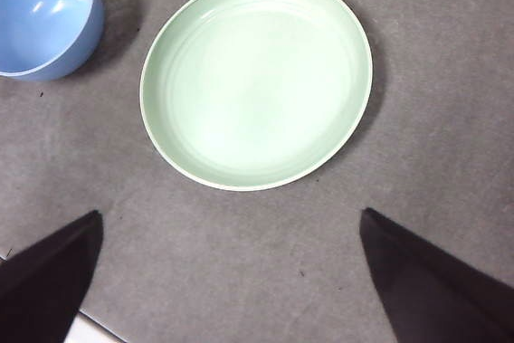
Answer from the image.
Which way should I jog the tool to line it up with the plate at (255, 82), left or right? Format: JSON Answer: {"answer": "right"}
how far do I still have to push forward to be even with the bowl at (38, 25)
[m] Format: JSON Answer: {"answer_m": 0.354}
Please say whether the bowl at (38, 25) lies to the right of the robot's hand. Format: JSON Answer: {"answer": false}
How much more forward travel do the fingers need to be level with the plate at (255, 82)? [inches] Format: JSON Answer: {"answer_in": 9.9}
